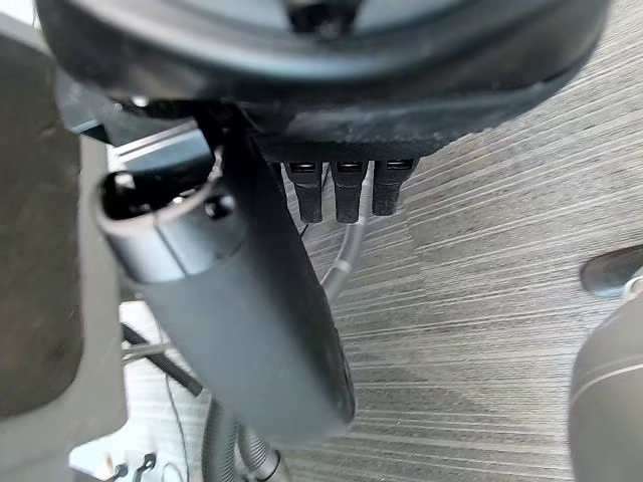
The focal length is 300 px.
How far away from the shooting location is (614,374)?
0.617 feet

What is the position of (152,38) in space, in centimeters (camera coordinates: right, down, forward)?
(-2.2, -2.6, 3.8)

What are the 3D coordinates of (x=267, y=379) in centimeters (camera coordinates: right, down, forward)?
(-1.2, 2.9, 6.6)

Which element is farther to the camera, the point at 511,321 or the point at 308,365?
the point at 511,321

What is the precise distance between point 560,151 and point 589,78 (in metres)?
0.121

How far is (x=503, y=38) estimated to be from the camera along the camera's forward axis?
40 mm

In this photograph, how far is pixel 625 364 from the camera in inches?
7.32

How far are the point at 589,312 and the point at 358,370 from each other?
45.5cm

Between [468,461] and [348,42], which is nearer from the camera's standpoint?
[348,42]

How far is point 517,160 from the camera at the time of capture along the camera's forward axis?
53.6cm

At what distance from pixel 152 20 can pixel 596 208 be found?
62.9 centimetres

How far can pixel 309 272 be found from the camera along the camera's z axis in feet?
0.240

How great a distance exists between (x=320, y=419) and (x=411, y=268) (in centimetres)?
59.6

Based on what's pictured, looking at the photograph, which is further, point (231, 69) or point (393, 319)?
point (393, 319)

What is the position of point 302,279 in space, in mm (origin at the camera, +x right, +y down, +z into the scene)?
(-5, 8, 68)

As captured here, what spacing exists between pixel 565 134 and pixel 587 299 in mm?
273

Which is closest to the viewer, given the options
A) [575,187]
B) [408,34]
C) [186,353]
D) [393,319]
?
[408,34]

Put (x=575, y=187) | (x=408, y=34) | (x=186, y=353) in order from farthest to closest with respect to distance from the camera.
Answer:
(x=575, y=187) → (x=186, y=353) → (x=408, y=34)

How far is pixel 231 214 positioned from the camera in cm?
4.8

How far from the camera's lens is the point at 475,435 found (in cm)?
56.6

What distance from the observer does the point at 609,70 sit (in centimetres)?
46.7

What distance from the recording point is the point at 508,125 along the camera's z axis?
54.6 cm
